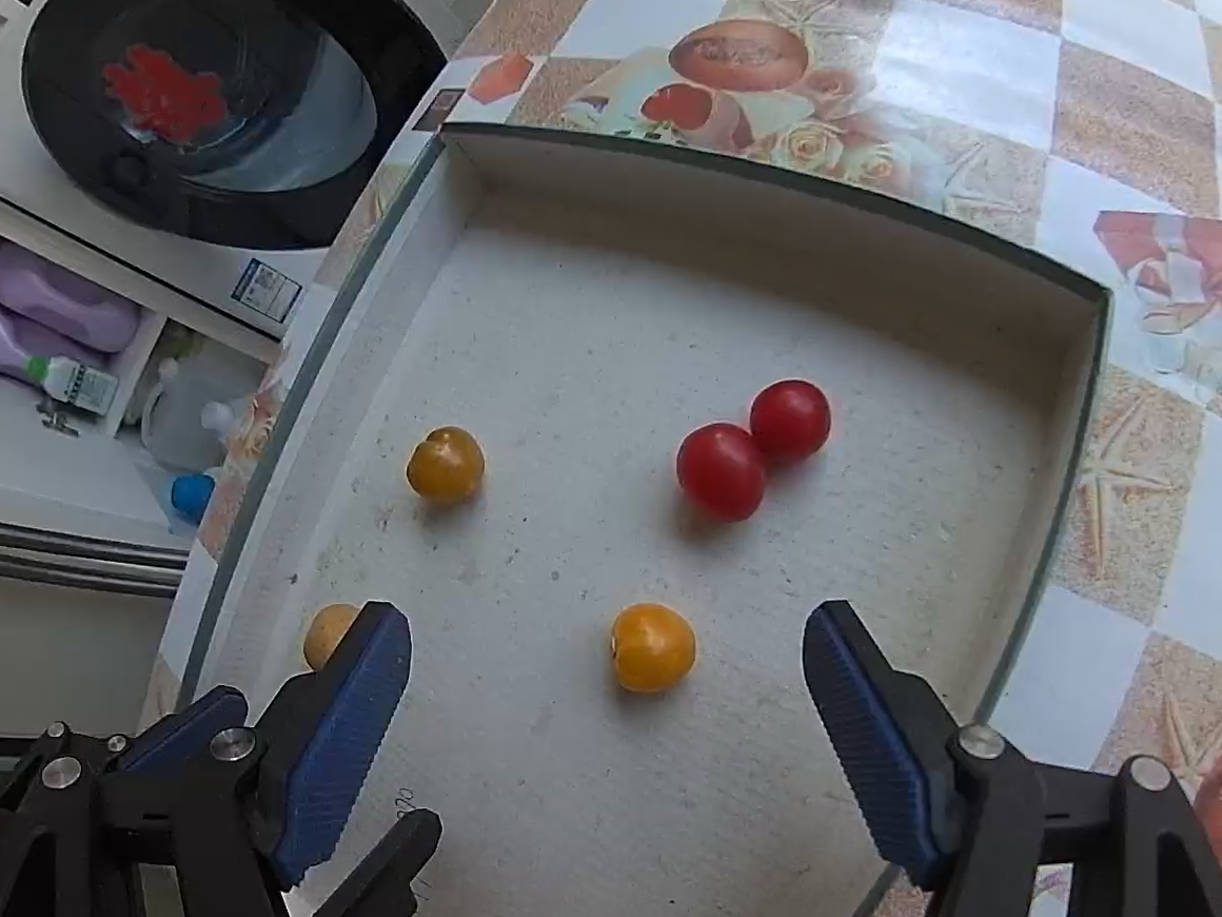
How much jaw opening does the red tomato at <723, 473> require? Use centimeters. No need to be exact. -> 2 cm
How far is the tray at <647, 874> from me, looking through this camera? Use centimeters. No need to be exact. -> 15 cm
Give your best guess for how wide the orange-yellow tomato at <652, 645> is. Use centimeters. No need to be exact. -> 2 cm
What's the depth of the red tomato at <723, 473> in this frame? Use centimeters. No need to be exact. -> 15 cm
